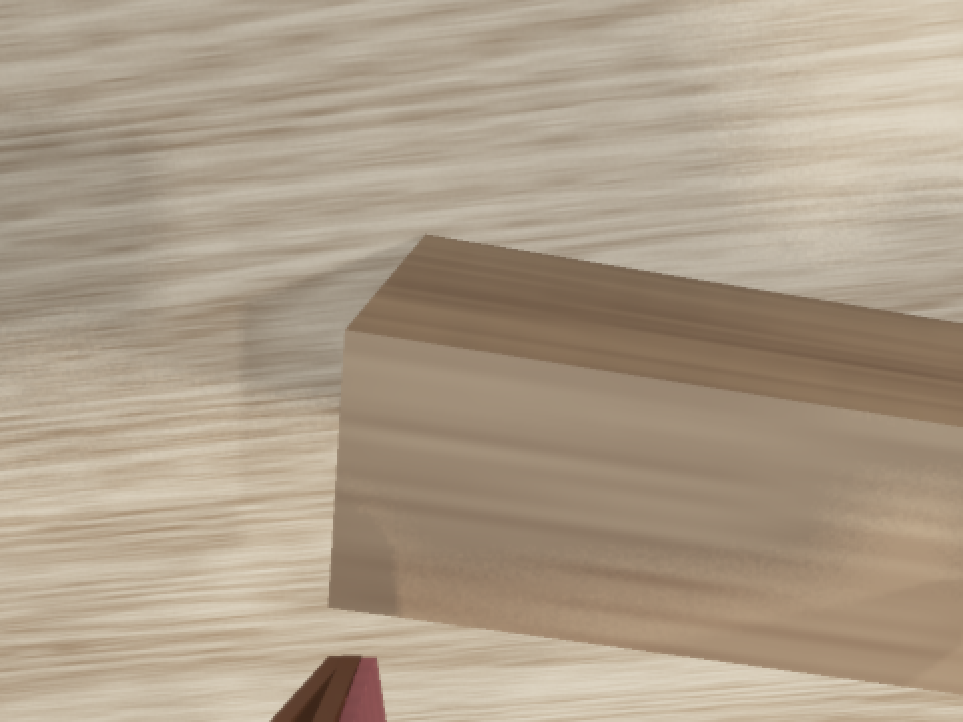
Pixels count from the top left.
finger alignment to the block @ (739, 476) ... Right 0.004 m / up 0.019 m
point (269, 61) offset from gripper (L/R) ... Left 0.068 m
depth to the block @ (739, 476) ... 0.112 m
side shift to align with point (873, 598) ... Right 0.023 m
point (269, 61) forward offset from the jaw tips along the gripper's axis ... 0.068 m
